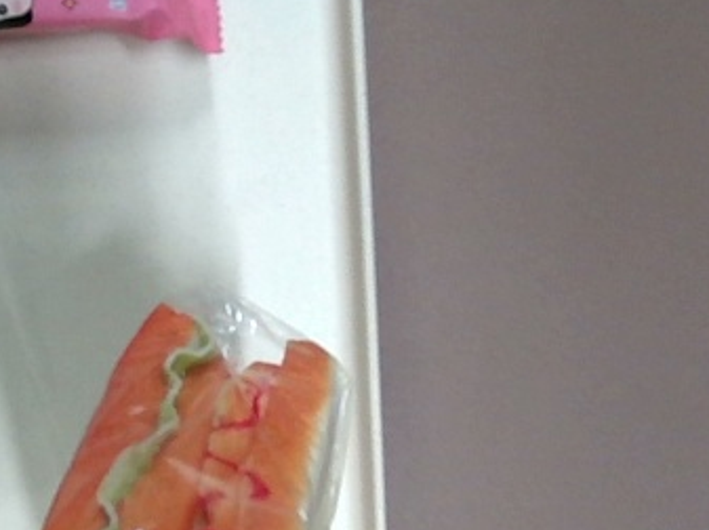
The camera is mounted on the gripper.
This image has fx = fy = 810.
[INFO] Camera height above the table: 0.262m
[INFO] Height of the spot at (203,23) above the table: 0.019m
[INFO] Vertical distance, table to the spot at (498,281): 0.000m
